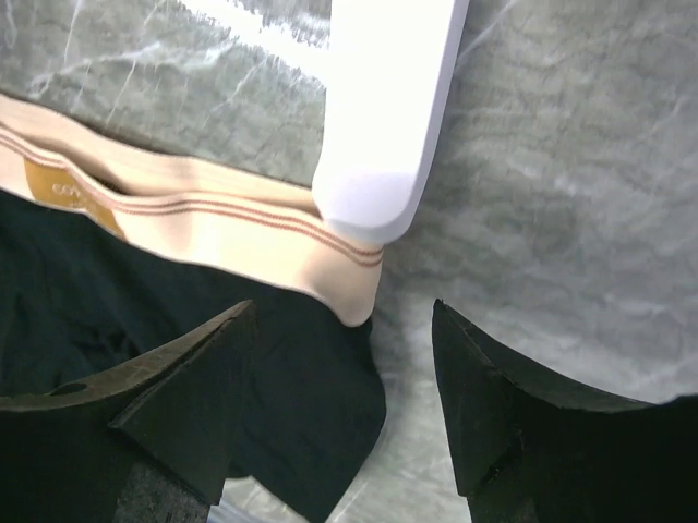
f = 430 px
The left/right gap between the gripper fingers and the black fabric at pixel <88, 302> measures 6 in to the left.
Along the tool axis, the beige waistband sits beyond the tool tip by 2 in.
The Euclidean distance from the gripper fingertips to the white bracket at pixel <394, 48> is 3 in.
